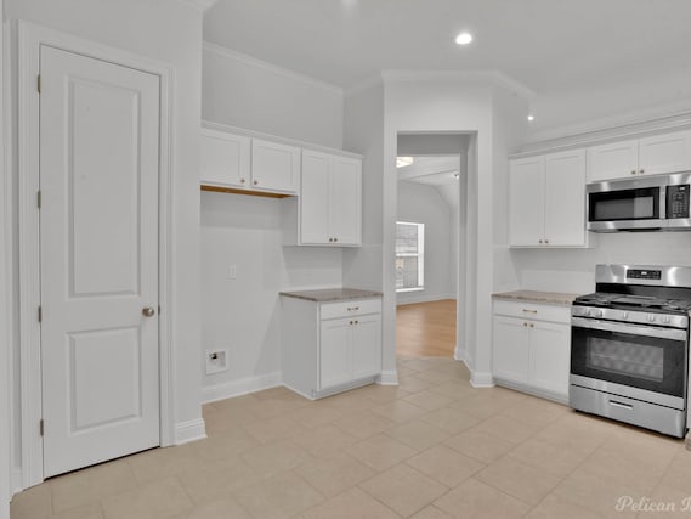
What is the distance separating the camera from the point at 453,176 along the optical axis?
29.4 feet

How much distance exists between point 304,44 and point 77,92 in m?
1.81

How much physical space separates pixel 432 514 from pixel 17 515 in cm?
202

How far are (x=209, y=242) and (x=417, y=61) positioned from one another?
2445mm

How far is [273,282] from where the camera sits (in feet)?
12.8

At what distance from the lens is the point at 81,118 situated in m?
2.43

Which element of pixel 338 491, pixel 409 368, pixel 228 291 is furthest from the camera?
pixel 409 368

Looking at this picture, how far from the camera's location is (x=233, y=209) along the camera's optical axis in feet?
11.9

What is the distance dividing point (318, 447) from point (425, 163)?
250 inches

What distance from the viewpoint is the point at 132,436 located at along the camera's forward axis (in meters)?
2.62

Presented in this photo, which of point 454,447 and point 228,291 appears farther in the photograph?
point 228,291

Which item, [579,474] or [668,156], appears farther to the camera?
[668,156]

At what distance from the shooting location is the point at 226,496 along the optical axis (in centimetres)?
219

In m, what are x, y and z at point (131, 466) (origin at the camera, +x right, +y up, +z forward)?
(-1.27, -1.23, 2.50)

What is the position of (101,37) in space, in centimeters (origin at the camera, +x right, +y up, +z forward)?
(-144, 131, 247)

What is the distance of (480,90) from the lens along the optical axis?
3.87 meters

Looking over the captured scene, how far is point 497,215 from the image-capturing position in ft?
13.0

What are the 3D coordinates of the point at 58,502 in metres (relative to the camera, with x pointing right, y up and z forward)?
(-1.46, -1.24, 2.15)

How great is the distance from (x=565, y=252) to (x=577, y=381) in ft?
4.29

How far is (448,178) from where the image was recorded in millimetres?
9168

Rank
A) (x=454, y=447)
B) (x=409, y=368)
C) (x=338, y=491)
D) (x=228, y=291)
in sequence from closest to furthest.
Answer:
(x=338, y=491)
(x=454, y=447)
(x=228, y=291)
(x=409, y=368)

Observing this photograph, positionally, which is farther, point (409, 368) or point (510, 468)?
point (409, 368)

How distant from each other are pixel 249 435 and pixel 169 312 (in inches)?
40.2
